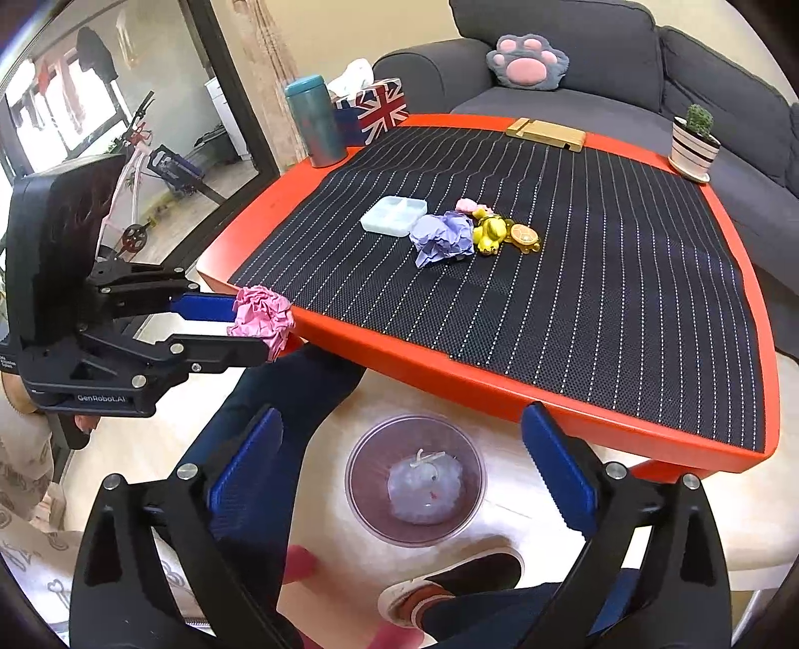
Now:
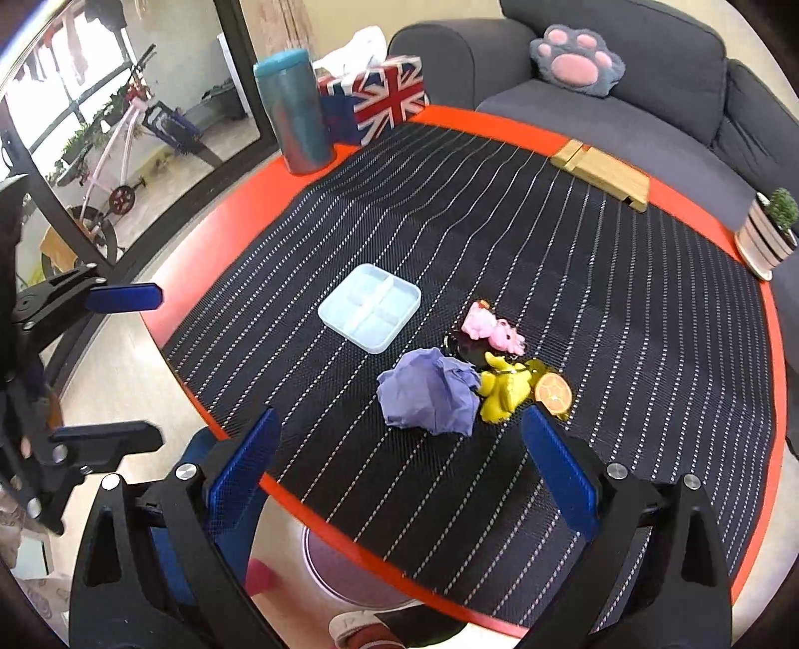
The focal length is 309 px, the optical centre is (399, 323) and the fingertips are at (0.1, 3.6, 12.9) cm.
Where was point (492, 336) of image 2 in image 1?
[475, 210]
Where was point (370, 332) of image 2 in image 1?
[397, 225]
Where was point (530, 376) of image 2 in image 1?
[505, 224]
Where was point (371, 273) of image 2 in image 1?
[391, 199]
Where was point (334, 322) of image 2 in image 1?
[371, 226]
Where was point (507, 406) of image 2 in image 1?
[493, 235]
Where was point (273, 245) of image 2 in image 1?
[316, 203]
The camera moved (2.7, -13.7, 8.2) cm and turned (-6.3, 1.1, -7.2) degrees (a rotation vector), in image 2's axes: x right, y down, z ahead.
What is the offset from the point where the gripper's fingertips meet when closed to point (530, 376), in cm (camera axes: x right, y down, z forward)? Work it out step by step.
Match in image 1: (505, 224)
Lens distortion: too large to triangulate
Depth by eye ≈ 16.5 cm
Right of the camera ≈ 7.6 cm
Down from the camera ≈ 3.1 cm
Offset = (right, down, depth) - fingertips = (7.6, 3.1, 16.5) - (0.1, 3.6, 12.9) = (7.5, -0.5, 3.6) cm
Between the fingers? no
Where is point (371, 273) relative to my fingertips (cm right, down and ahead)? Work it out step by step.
Match in image 1: (391, 199)
Lens distortion: too large to triangulate
Depth by eye ≈ 22.6 cm
Right of the camera = (x - centre x) * depth / focal length = (371 - 399) * 22.6 / 309 = -2.0 cm
Down from the camera = (y - centre y) * depth / focal length = (273 - 323) * 22.6 / 309 = -3.7 cm
Offset = (right, down, depth) - fingertips = (-2.0, -3.7, 22.6) - (0.1, 3.6, 12.9) = (-2.1, -7.3, 9.7) cm
Between the fingers? no
